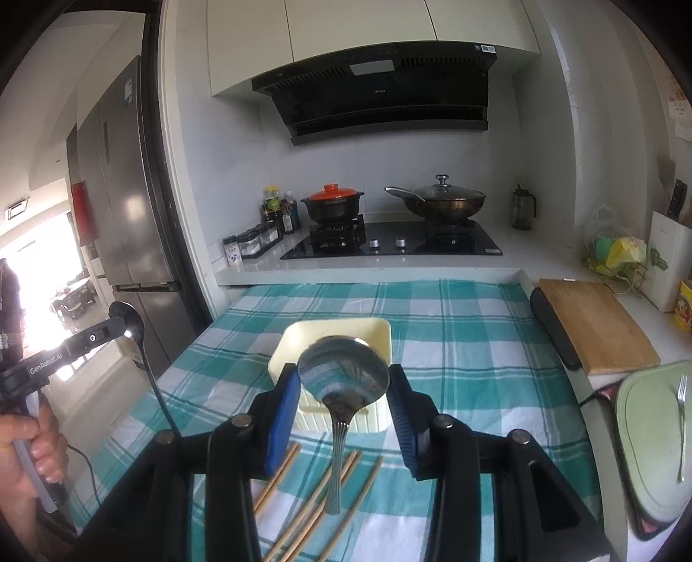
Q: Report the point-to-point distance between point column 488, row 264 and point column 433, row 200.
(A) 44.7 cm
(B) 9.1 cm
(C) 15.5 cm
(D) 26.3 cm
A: D
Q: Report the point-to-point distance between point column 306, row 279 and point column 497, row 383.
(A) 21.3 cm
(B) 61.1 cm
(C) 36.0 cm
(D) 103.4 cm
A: B
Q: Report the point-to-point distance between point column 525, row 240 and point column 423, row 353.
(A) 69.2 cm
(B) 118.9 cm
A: A
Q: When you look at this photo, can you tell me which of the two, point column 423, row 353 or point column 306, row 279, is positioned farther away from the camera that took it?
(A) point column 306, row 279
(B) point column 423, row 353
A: A
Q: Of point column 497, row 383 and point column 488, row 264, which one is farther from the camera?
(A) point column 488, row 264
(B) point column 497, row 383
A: A
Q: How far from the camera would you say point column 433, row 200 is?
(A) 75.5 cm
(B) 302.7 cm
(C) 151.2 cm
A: A
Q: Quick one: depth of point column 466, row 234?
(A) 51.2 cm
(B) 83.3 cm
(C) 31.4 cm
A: B
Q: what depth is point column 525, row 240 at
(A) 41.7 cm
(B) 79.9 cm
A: B
